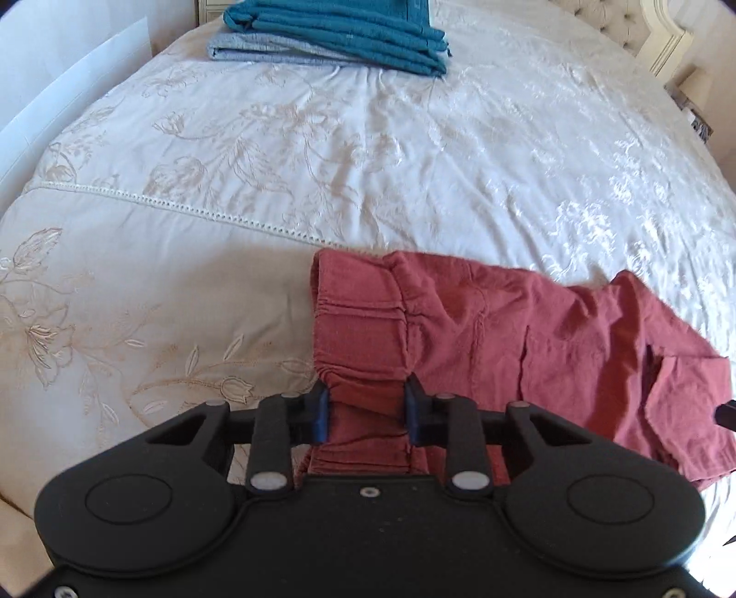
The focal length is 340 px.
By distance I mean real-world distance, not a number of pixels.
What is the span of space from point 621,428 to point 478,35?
77.0cm

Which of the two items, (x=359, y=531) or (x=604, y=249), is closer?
(x=359, y=531)

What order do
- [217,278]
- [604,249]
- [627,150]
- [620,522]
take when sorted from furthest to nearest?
[627,150], [604,249], [217,278], [620,522]

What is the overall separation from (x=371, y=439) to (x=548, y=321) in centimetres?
16.9

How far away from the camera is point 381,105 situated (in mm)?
330

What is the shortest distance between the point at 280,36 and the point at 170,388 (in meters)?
0.41

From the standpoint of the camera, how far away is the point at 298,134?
28.0cm

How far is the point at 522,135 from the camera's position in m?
0.37

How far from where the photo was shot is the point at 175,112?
0.27 m

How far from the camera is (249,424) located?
92 millimetres

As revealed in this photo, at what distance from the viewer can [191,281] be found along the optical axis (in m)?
0.20

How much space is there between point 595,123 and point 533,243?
1.452ft

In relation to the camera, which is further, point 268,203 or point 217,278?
point 268,203

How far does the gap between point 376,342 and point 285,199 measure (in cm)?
14.4

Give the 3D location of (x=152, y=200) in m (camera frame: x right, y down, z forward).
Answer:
(-0.171, -0.078, 0.220)

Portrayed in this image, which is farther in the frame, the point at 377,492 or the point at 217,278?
the point at 217,278

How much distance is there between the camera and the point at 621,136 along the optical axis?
50.7 centimetres

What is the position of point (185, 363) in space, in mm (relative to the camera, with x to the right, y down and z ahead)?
(-112, 38, 181)

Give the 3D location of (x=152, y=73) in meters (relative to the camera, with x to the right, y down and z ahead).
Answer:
(-0.282, -0.291, 0.300)

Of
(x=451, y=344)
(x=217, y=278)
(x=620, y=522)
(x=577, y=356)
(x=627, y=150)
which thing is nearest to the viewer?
(x=620, y=522)

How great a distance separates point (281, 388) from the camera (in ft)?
0.63

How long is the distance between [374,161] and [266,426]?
10.01 inches

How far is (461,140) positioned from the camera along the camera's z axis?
329mm
